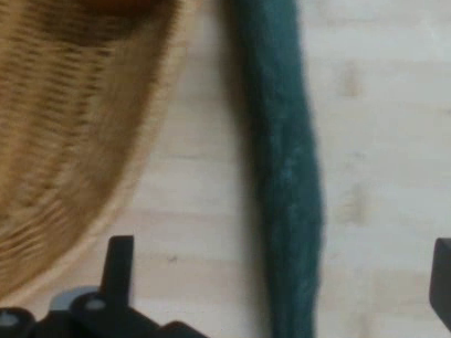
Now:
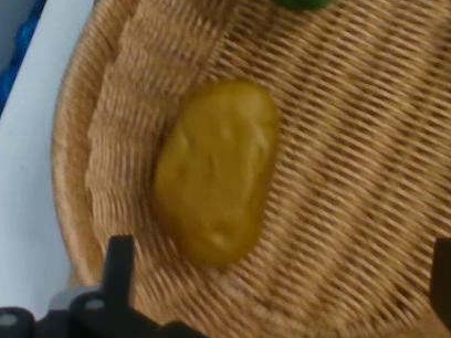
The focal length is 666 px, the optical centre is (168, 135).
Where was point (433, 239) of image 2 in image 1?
[31, 156]
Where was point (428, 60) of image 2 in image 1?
[23, 5]
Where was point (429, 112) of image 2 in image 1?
[25, 50]
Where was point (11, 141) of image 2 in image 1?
out of view
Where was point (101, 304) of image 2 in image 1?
on the gripper
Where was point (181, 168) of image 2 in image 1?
out of view
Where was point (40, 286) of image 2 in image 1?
out of view
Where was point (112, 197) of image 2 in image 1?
out of view
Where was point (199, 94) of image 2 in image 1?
out of view
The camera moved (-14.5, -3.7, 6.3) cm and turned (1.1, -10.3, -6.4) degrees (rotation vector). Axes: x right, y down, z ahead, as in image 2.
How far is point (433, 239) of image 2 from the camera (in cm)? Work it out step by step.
Match in image 1: (31, 156)
Lens distortion: small
With the camera's turn undone = (31, 156) rotated by (-1.1, 10.3, 6.4) degrees = (150, 160)
Disparity in x = 150 - 433 = -283 px
Pixels from centre = 150 - 168 = -18 px
Depth = (focal length · move right - pixels from centre · move ahead) / disparity = (666 · (-14.5) - (-18) · 6.3) / (-283) = (-9657 - (-113.4)) / (-283) = -9543.6 / (-283) = 33.7 cm
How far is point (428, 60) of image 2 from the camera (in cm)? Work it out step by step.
Match in image 1: (23, 5)
Lens distortion: small
With the camera's turn undone = (23, 5) rotated by (-1.1, 10.3, 6.4) degrees = (159, 12)
Disparity in x = 159 - 428 = -269 px
Pixels from centre = 159 - 168 = -9 px
Depth = (focal length · move right - pixels from centre · move ahead) / disparity = (666 · (-14.5) - (-9) · 6.3) / (-269) = (-9657 - (-56.7)) / (-269) = -9600.3 / (-269) = 35.7 cm
